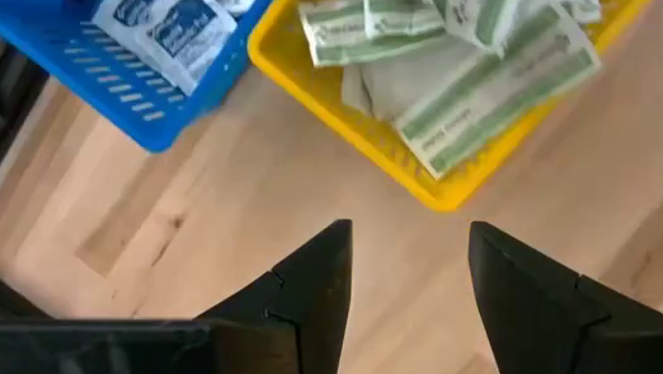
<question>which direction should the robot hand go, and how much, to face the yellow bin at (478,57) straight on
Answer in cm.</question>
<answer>Right 3 cm, up 4 cm</answer>
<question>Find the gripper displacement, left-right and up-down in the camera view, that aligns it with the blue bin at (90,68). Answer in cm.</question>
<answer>Left 15 cm, up 4 cm</answer>
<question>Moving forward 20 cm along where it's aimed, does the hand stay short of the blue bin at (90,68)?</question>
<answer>No</answer>
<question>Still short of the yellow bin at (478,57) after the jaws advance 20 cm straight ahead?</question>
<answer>No</answer>
